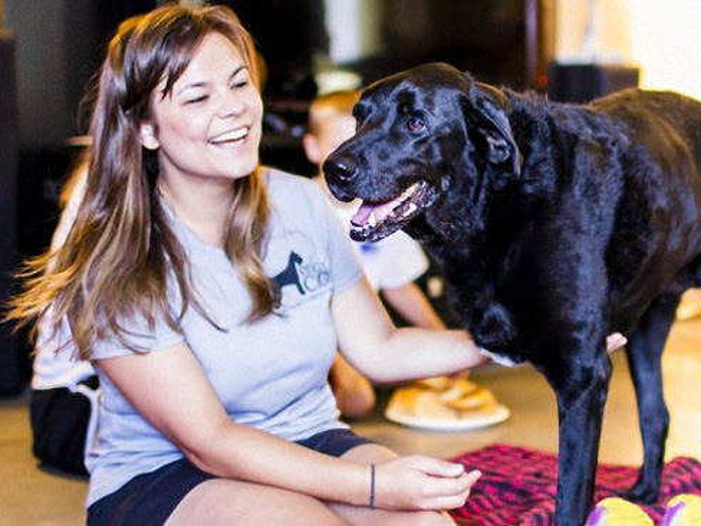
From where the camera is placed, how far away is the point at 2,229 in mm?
3433

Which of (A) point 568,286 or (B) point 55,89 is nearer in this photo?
(A) point 568,286

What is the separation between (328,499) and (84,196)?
61cm

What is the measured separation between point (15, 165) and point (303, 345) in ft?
6.26

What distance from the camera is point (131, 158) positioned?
1774mm

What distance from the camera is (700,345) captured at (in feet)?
14.0

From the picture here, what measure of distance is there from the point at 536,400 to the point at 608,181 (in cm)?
180

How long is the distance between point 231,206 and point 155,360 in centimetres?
31

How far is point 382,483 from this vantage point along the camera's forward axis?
1.59 meters

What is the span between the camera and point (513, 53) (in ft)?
14.9

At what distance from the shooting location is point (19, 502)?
2.43 metres

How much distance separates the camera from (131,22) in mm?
1843

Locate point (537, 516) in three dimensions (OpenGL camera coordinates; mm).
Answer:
(332, -450, -2018)

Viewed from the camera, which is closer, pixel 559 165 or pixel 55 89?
pixel 559 165

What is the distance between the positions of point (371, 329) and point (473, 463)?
2.32ft

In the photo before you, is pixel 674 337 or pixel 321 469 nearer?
pixel 321 469

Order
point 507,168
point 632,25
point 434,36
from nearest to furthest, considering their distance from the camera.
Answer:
1. point 507,168
2. point 434,36
3. point 632,25

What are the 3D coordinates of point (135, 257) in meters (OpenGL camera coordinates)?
(-0.32, 0.01, -1.72)

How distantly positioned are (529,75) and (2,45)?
2.13 m

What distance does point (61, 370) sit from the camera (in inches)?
102

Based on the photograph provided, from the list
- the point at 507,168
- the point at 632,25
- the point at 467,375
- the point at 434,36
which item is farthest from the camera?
the point at 632,25

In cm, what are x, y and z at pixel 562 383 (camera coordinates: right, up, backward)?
(31, -17, -164)

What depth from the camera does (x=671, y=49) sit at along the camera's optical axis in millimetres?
5522
